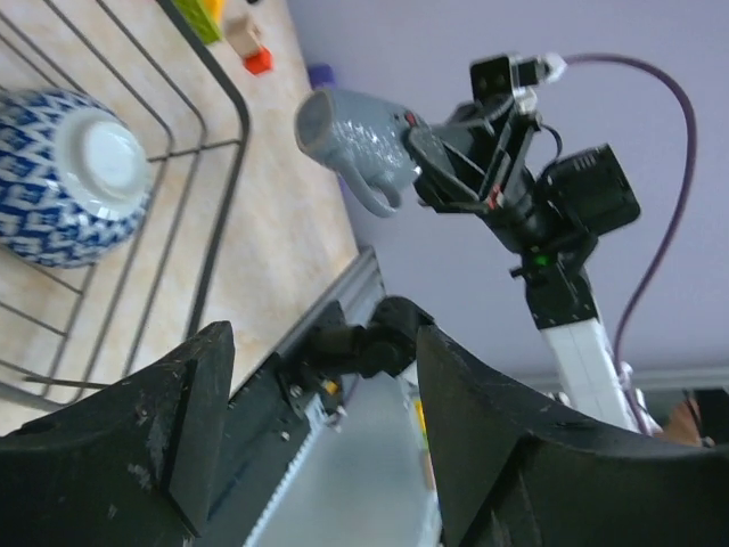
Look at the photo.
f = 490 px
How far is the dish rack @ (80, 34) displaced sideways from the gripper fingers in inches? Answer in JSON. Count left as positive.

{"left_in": 7.5}

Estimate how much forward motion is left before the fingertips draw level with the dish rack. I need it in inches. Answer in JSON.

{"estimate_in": 12.1}

